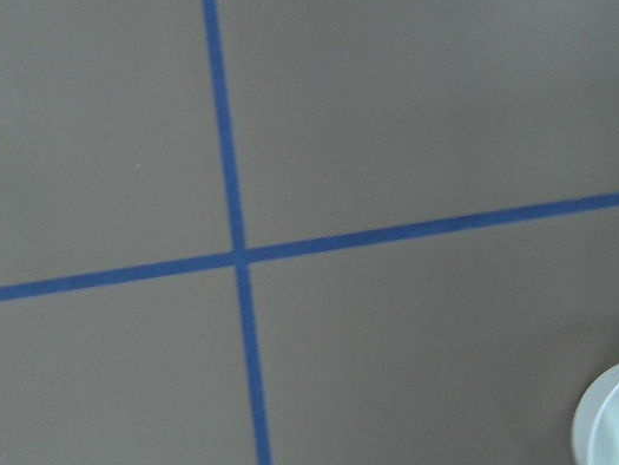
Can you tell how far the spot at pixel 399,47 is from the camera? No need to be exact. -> 15 inches
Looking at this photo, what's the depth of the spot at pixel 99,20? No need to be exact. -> 15 inches
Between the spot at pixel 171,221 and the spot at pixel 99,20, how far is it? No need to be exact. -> 6 inches
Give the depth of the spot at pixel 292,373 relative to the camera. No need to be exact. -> 15 inches
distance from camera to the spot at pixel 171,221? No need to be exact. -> 15 inches
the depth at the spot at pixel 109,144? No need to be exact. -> 15 inches
